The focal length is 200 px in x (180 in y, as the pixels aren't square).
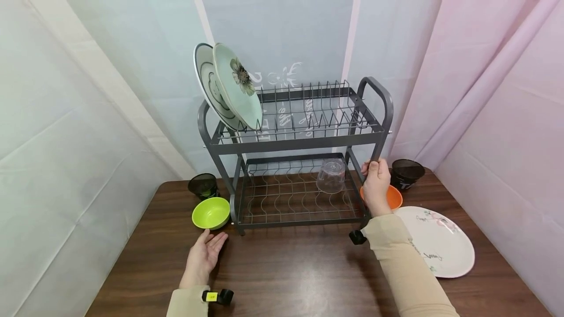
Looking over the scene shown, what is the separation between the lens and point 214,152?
416mm

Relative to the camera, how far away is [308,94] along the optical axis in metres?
0.55

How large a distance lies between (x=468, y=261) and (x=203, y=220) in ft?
2.21

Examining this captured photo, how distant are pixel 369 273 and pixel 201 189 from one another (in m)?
0.55

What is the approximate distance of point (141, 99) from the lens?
0.55 meters

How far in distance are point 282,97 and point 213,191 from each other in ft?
1.26

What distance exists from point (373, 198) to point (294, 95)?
1.155ft

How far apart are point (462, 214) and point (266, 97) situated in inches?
26.24

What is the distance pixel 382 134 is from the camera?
39.0cm

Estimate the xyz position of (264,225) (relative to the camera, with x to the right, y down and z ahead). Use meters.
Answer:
(-0.041, 0.220, 0.599)

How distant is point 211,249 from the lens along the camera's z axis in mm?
513

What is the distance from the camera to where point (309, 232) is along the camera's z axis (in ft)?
1.91

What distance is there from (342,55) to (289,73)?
5.20 inches

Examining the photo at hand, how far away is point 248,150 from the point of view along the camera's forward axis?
419 mm

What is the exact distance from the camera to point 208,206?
627 mm

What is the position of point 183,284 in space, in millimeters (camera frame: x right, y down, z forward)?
(-192, 283, 410)

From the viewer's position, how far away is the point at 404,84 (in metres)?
0.53

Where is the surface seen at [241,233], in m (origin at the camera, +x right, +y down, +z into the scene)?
(-0.108, 0.244, 0.594)
